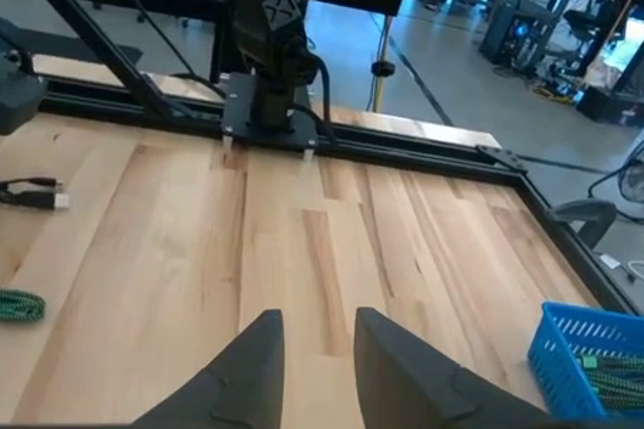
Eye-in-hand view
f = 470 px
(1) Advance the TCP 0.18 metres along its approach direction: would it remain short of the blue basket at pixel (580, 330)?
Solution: yes
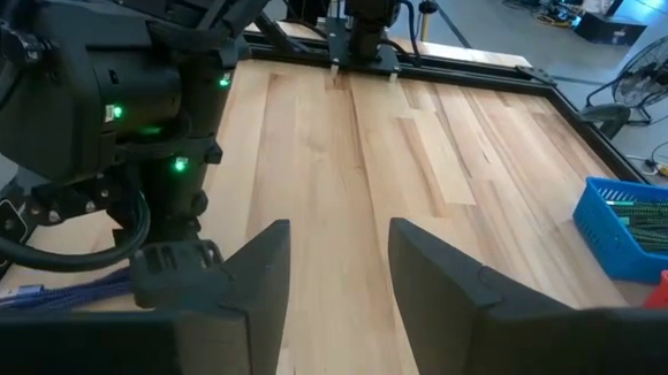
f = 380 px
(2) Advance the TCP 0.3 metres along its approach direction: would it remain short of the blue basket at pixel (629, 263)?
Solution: no
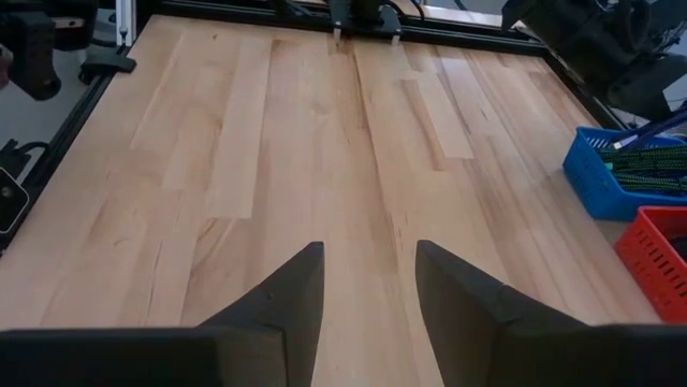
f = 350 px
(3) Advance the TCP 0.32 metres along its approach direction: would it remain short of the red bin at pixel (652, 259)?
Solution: no
